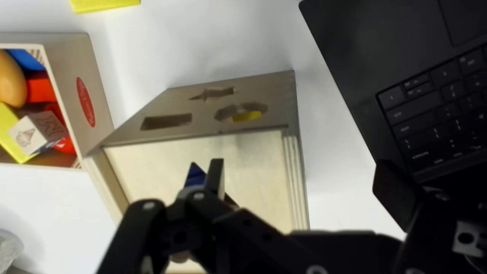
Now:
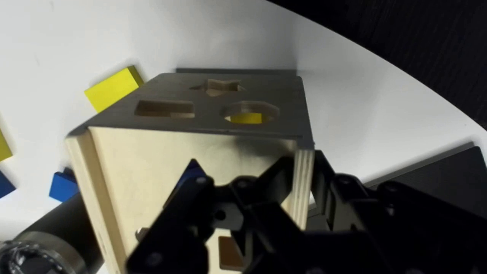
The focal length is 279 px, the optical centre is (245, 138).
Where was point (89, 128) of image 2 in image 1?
moved
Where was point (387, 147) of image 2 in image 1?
out of view
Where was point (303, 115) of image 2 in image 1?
moved
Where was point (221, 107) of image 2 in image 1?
moved
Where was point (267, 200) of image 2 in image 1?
on the gripper
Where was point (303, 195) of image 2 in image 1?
moved
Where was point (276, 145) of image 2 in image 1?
moved
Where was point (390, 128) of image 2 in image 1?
out of view
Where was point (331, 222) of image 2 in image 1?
on the gripper
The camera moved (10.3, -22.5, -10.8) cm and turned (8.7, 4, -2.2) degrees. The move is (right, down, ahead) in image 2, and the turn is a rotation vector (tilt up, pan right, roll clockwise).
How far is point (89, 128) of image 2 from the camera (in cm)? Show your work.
Same point in image 1: it moved, so can't triangulate
Estimated depth ≈ 16.6 cm
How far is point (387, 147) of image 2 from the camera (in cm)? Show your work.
Same point in image 1: out of view, so can't triangulate
Estimated depth ≈ 30.1 cm
